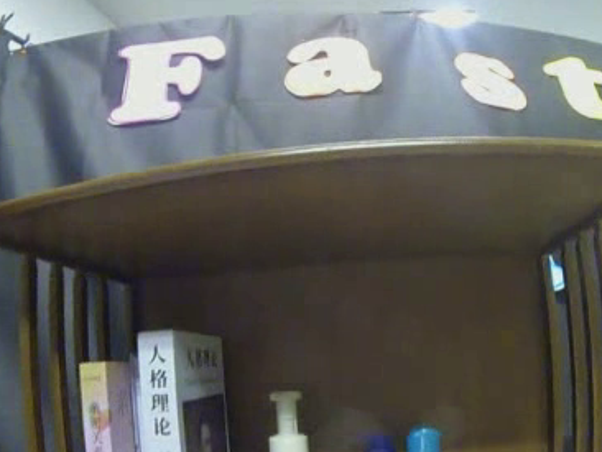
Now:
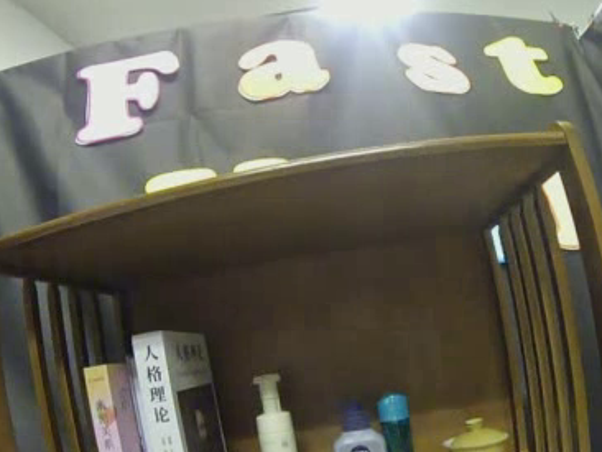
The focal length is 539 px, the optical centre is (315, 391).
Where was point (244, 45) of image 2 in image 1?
[295, 38]
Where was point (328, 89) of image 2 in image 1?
[378, 92]
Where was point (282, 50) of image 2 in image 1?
[334, 47]
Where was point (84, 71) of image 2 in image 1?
[126, 50]
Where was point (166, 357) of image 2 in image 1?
[175, 361]
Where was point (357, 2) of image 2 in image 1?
[414, 9]
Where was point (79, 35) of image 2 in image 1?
[126, 15]
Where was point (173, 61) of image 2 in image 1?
[219, 48]
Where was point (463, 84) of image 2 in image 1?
[519, 100]
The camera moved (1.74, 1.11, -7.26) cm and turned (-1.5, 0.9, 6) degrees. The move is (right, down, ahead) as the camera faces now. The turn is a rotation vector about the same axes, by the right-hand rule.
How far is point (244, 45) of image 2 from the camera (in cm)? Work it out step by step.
Same point in image 1: (295, 38)
Lens distortion: too large to triangulate
Estimated depth ≈ 98.9 cm
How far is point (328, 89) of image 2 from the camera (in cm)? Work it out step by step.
Same point in image 1: (378, 92)
Lens distortion: too large to triangulate
Estimated depth ≈ 98.2 cm
